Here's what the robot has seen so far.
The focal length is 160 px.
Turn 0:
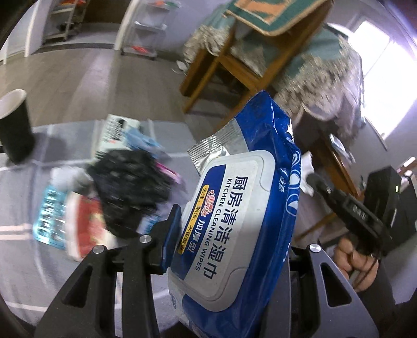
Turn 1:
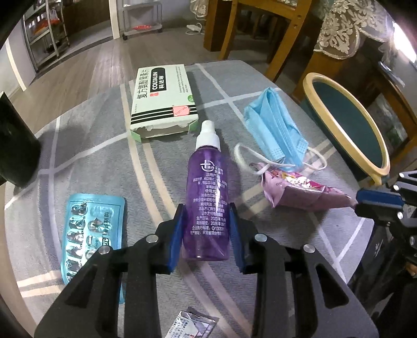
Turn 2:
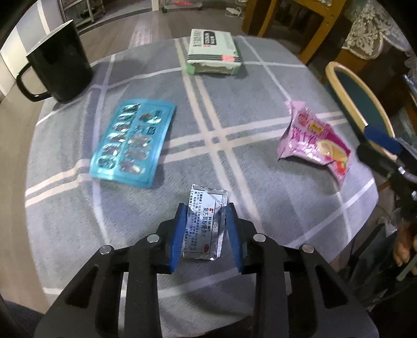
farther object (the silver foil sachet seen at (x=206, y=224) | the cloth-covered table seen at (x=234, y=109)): cloth-covered table
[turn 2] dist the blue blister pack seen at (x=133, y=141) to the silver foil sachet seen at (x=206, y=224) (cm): 9.8
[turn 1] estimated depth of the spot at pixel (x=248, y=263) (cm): 6.3
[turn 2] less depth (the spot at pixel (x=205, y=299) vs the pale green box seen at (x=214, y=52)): spot at pixel (x=205, y=299)
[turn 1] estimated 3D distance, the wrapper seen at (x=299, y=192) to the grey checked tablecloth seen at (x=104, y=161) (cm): 18.0
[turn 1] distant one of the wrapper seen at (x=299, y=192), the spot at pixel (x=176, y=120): spot at pixel (x=176, y=120)
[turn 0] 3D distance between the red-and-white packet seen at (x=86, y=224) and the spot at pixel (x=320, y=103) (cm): 58.3
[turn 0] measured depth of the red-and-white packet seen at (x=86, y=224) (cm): 15.7
